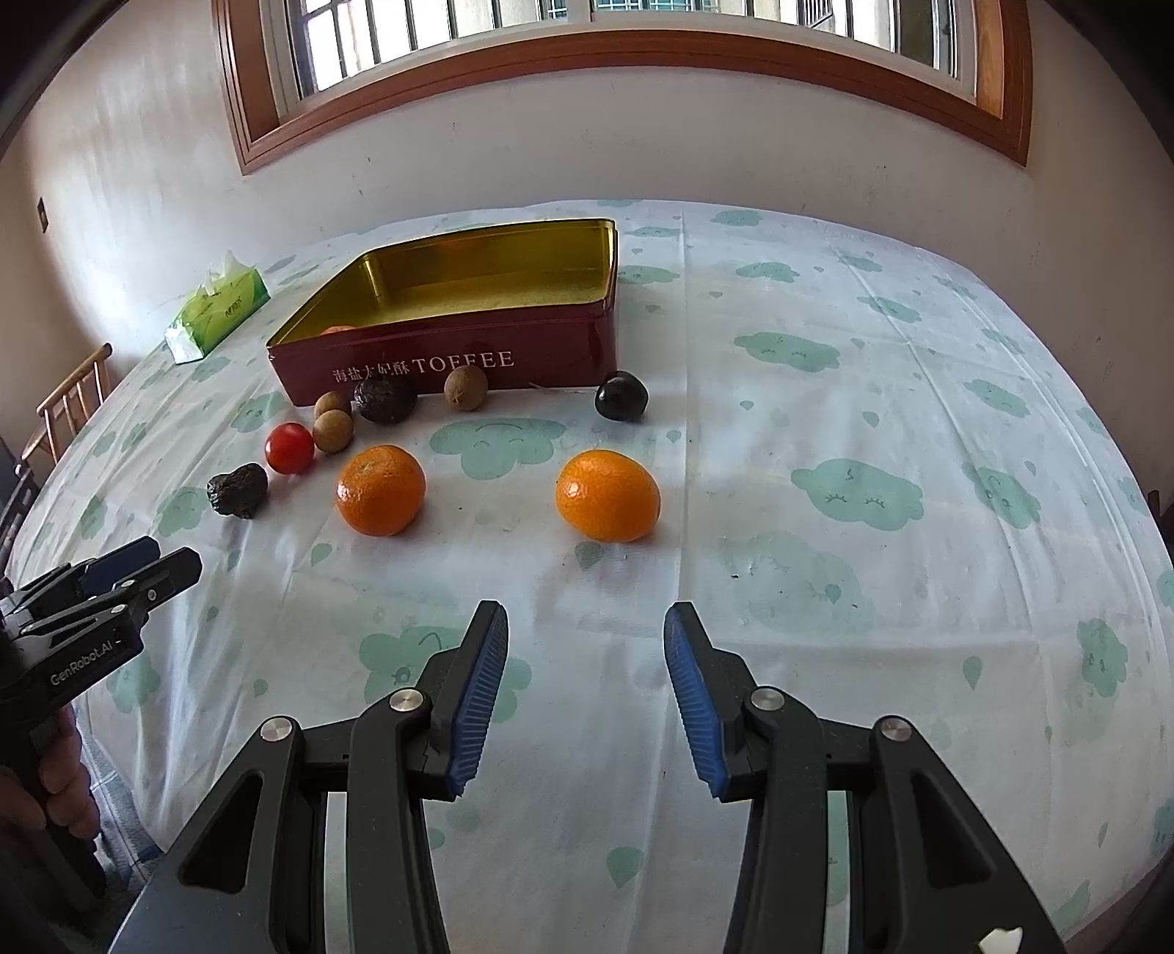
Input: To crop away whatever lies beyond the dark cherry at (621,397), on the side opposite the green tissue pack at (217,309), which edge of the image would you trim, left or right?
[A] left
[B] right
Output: B
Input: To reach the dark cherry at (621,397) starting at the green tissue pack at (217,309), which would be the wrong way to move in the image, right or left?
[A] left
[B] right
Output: A
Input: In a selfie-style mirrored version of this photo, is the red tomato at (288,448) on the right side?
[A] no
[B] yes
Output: B
